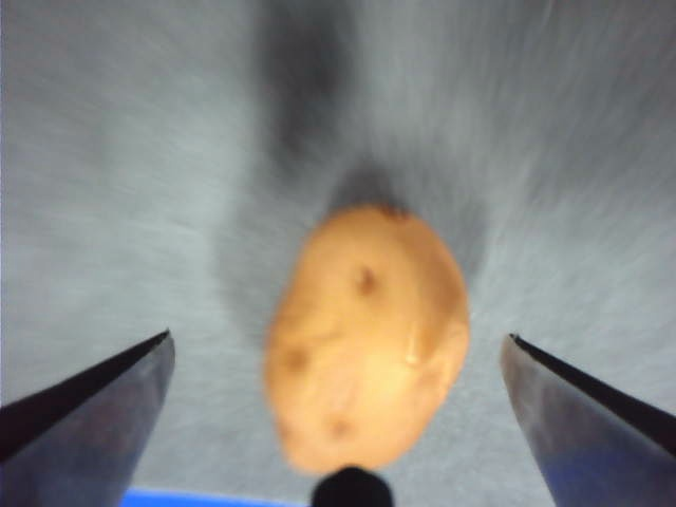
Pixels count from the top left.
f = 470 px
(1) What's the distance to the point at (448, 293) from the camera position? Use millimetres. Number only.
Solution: 156
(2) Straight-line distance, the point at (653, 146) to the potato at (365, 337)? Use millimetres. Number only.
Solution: 131
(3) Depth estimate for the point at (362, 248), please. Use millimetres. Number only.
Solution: 156
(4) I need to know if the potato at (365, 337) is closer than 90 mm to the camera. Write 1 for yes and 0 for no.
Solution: 0
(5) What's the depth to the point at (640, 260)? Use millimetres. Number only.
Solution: 194
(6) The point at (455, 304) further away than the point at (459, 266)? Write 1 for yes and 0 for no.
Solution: 0
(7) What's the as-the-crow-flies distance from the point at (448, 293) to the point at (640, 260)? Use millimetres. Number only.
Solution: 95
